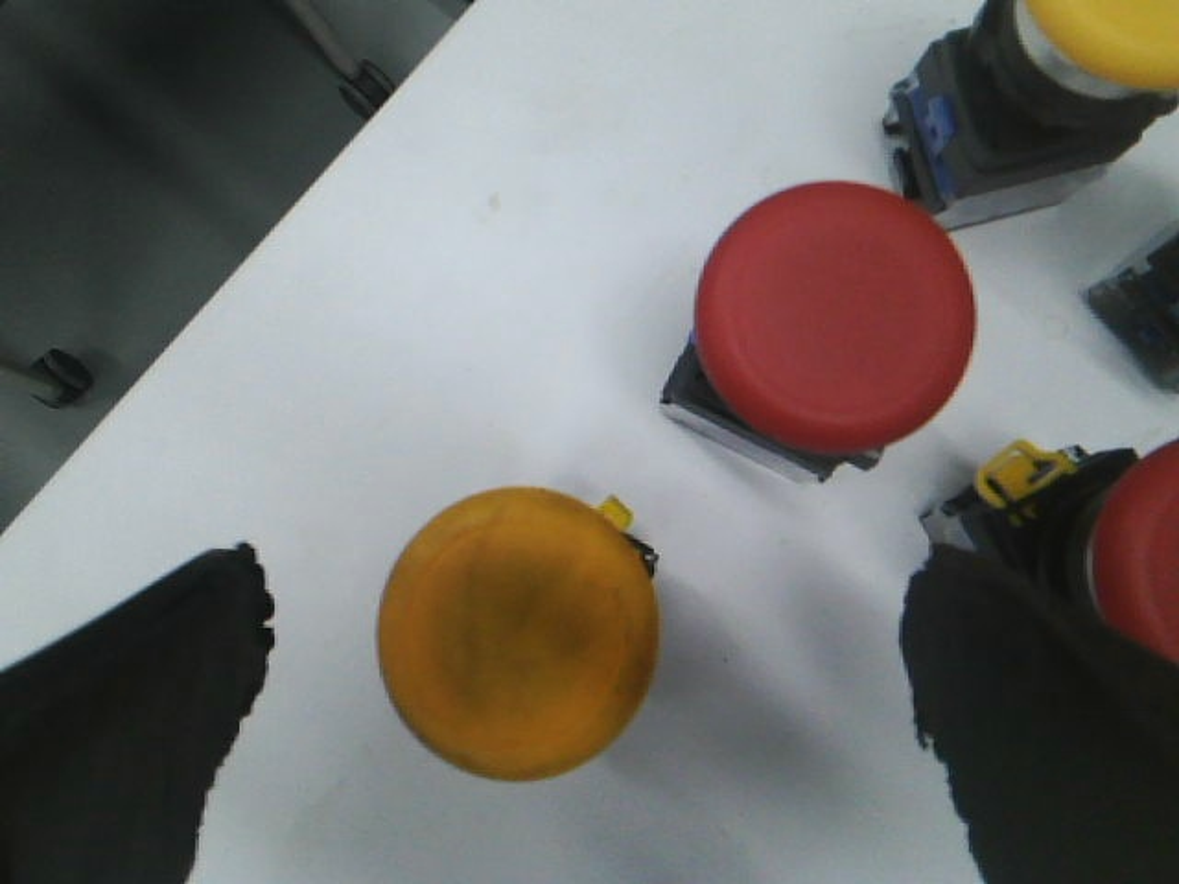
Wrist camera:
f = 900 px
Q1. Relative to the yellow button @ (518,630), which way is the red button @ (833,299) in the photo: right or left?
A1. Right.

Q2. In this gripper camera view, is the yellow button @ (518,630) too wide to fit between fingers that open to 48 mm? Return a boolean.
A2. False

Q3. Image question: is the yellow button @ (518,630) up or down from the red button @ (833,299)?
A3. Down.

Q4. For grasp planning: is the width of the red button @ (833,299) less than 17 mm? Return a boolean.
A4. False

